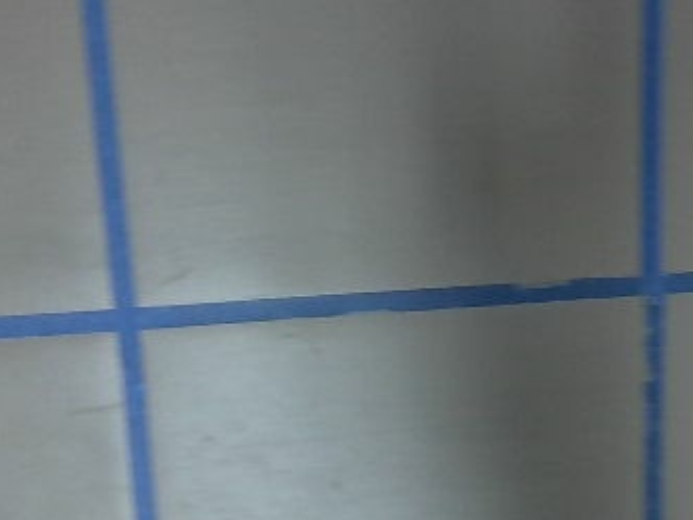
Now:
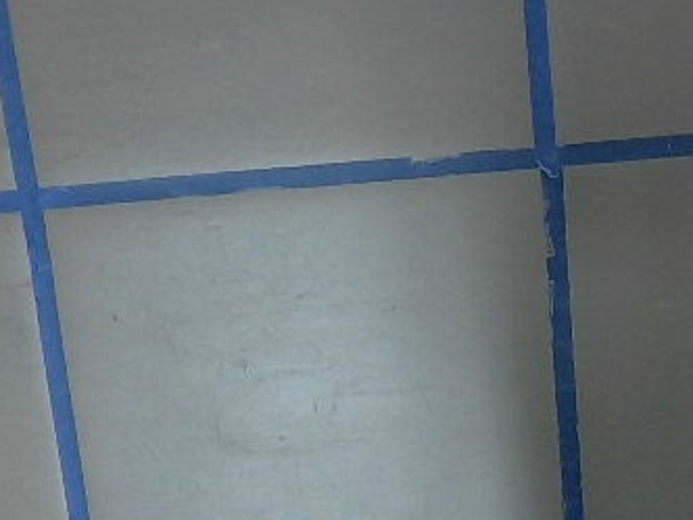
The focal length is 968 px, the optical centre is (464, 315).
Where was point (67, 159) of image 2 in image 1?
[169, 280]
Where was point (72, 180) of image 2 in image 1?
[172, 301]
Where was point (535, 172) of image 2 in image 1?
[638, 299]
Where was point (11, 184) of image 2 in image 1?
[108, 304]
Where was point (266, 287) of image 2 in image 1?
[365, 408]
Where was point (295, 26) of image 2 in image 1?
[408, 151]
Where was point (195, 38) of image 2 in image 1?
[305, 160]
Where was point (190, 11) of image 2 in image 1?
[303, 133]
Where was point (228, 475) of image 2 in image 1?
out of view
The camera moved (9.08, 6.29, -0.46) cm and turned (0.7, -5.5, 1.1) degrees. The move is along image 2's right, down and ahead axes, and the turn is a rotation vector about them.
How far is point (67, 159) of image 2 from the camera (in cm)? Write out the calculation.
Same point in image 1: (169, 280)
Lens distortion: small
Without the rotation = (169, 280) rotated by (-0.7, 5.5, -1.1) degrees = (268, 297)
Disparity in x = 268 - 67 = 201 px
Pixels from centre = 268 - 464 = -196 px
Depth = (focal length * move right - pixels from centre * move ahead) / disparity = (968 * 9.08 - (-196) * (-0.46)) / 201 = (8789.44 - 90.16) / 201 = 8699.28 / 201 = 43.3 cm
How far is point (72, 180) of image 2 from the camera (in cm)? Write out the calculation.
Same point in image 1: (172, 301)
Lens distortion: small
Without the rotation = (172, 301) rotated by (-0.7, 5.5, -1.1) degrees = (271, 318)
Disparity in x = 271 - 72 = 199 px
Pixels from centre = 271 - 464 = -193 px
Depth = (focal length * move right - pixels from centre * move ahead) / disparity = (968 * 9.08 - (-193) * (-0.46)) / 199 = (8789.44 - 88.78) / 199 = 8700.66 / 199 = 43.7 cm
